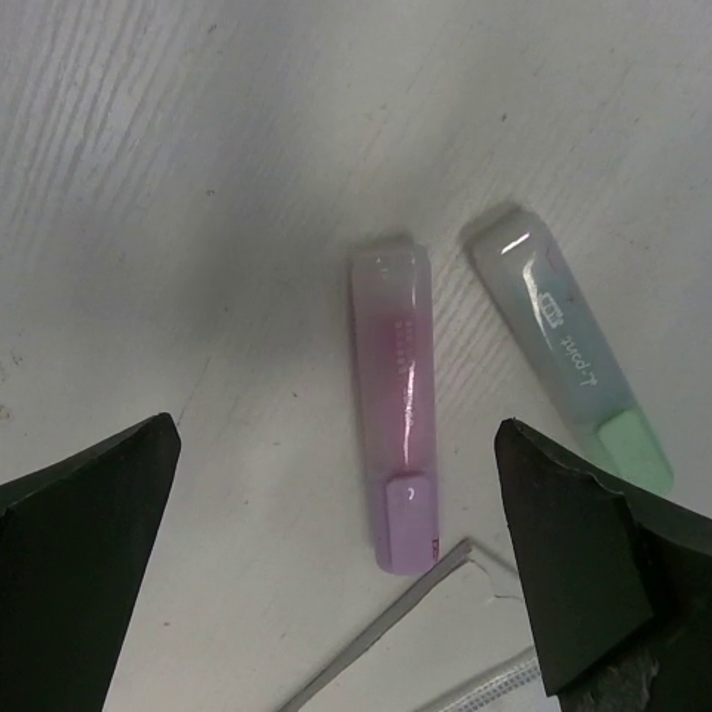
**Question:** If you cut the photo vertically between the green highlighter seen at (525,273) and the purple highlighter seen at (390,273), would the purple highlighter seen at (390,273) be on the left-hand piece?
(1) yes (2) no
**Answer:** 1

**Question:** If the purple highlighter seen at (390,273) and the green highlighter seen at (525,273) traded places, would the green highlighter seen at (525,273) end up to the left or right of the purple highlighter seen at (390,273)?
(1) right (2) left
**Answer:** 2

